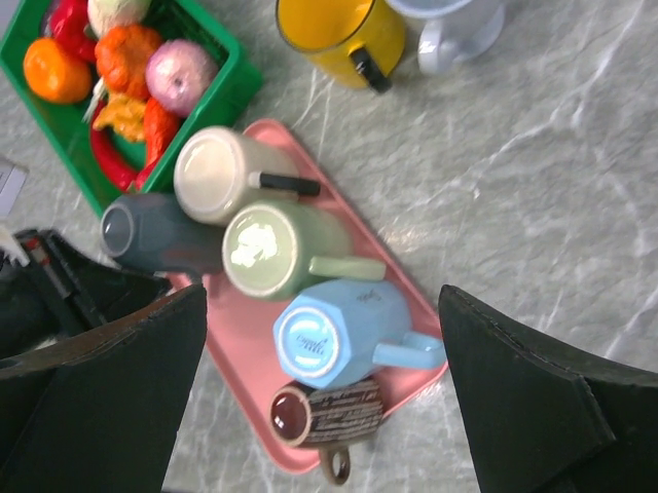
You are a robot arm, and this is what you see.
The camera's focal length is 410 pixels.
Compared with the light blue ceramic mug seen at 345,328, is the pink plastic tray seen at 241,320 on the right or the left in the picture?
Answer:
Left
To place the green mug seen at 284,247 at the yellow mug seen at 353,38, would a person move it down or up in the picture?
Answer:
Up
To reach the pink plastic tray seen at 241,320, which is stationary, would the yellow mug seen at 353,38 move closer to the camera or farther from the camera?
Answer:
Farther
